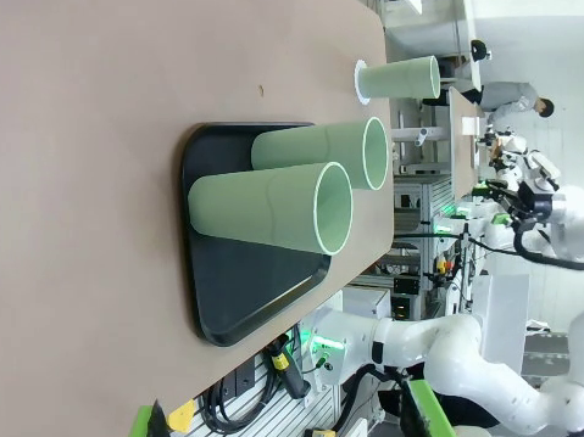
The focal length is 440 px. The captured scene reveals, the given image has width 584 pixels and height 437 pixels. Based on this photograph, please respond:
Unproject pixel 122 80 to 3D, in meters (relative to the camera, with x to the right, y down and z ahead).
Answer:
(-0.157, -0.129, 0.377)

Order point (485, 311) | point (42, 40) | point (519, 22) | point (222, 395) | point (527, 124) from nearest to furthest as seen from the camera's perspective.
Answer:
point (42, 40) → point (222, 395) → point (485, 311) → point (519, 22) → point (527, 124)

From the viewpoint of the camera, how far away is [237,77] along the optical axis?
52.9cm

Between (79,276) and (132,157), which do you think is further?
(132,157)

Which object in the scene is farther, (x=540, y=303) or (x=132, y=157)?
(x=540, y=303)

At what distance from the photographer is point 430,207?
255.9 centimetres

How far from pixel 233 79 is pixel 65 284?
1.036ft

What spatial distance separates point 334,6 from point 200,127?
464mm

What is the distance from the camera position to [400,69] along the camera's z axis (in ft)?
2.712

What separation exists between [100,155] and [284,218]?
0.174 m

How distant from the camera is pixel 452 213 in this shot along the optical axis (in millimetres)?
2856

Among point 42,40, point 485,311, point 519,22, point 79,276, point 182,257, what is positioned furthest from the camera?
point 519,22

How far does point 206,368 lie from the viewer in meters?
0.496

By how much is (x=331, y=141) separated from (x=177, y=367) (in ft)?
0.992

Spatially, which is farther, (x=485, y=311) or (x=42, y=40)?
(x=485, y=311)

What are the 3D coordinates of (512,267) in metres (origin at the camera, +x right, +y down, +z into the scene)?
(2.362, 0.505, 4.320)

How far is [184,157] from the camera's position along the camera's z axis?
446 mm

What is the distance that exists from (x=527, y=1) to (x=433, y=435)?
13.733ft

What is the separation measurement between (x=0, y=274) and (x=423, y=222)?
2489 mm

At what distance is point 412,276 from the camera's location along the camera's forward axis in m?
2.638

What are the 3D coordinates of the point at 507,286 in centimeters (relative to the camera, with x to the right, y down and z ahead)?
(129.4, 40.0, 241.9)

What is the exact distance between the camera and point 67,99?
0.328 meters

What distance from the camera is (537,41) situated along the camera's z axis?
3.785 m
